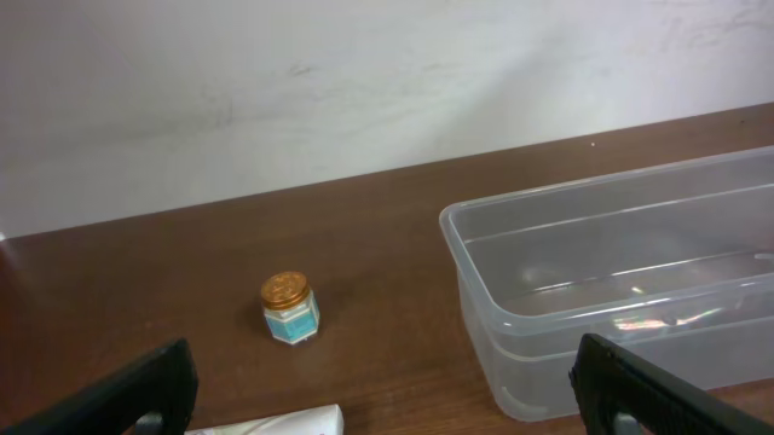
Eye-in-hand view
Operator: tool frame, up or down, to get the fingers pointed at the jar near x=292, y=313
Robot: down
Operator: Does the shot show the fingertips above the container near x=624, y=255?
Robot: no
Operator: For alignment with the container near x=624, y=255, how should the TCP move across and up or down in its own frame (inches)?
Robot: right 8.1 inches; down 4.2 inches
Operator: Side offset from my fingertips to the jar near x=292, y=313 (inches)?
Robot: left 3.0 inches
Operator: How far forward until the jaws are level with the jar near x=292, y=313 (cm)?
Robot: 17.9 centimetres
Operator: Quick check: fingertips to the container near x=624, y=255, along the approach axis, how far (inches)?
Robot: 8.7 inches
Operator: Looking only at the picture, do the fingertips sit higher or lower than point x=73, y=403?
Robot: higher
